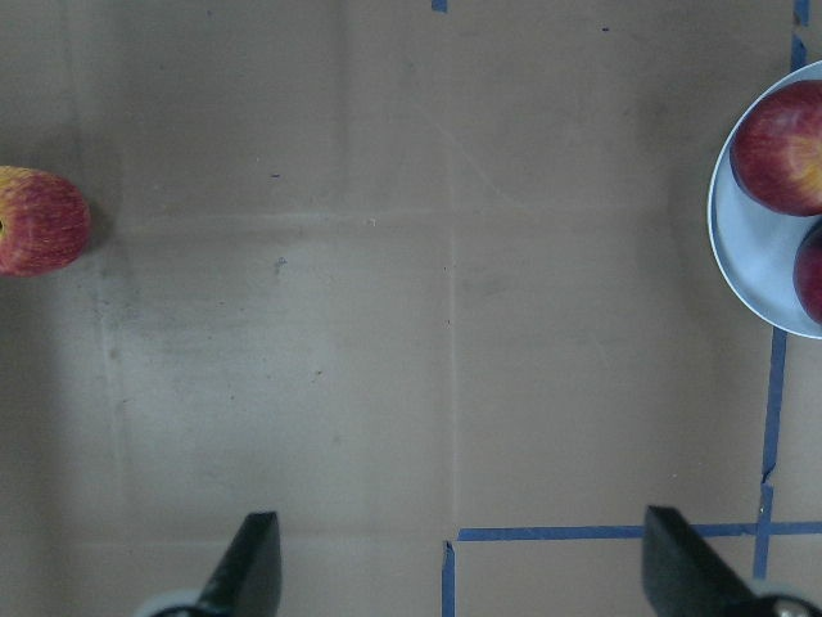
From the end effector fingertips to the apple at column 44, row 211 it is 33.3 cm.
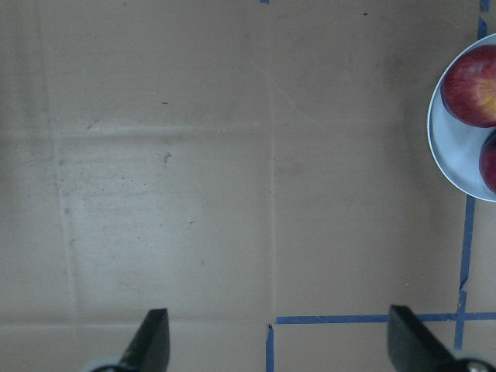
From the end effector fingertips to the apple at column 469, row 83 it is 30.3 cm.
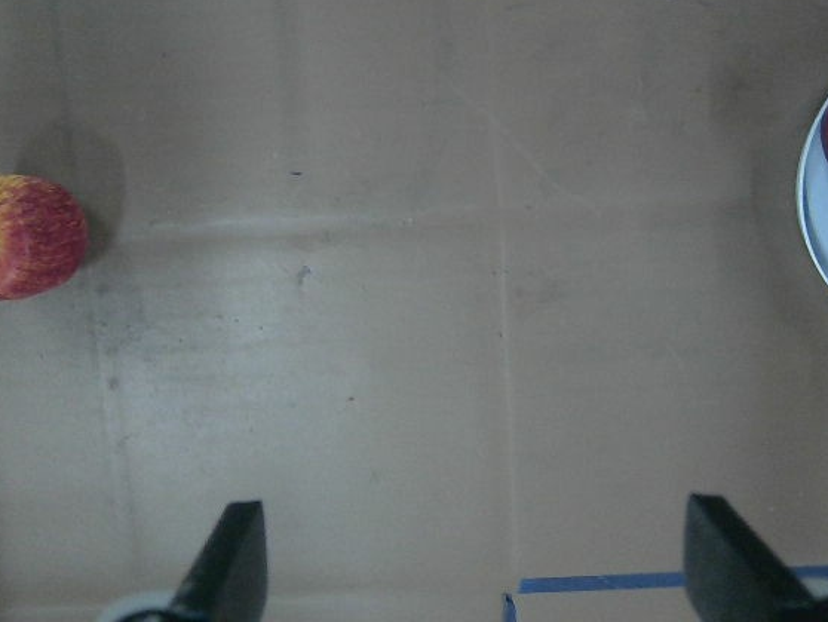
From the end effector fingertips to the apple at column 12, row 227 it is 30.7 cm.
